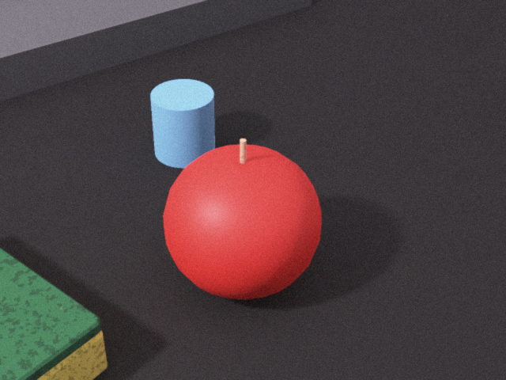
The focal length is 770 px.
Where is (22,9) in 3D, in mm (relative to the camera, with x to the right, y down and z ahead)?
(-167, -131, 559)

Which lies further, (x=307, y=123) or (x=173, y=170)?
(x=307, y=123)

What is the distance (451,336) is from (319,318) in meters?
0.054

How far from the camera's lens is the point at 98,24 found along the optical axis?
540 mm

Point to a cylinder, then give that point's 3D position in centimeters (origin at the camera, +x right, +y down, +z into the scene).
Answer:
(183, 121), at (-3.5, -3.5, 39.0)

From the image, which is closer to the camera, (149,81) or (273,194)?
(273,194)

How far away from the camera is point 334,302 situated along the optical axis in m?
0.329

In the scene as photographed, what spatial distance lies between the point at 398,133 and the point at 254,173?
0.161 meters

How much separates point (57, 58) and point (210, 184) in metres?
0.213

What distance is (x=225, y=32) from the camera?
53.9 centimetres

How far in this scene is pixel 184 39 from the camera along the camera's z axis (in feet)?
1.711

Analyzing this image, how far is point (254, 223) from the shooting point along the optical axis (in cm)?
29.2

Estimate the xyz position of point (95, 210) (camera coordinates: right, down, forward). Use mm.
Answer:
(-77, 10, 378)

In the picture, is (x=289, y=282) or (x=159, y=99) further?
(x=159, y=99)

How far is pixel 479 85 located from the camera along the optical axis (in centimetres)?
48.3

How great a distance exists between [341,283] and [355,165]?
0.091m

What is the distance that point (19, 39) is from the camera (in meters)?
0.520

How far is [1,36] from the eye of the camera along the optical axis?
20.59 inches
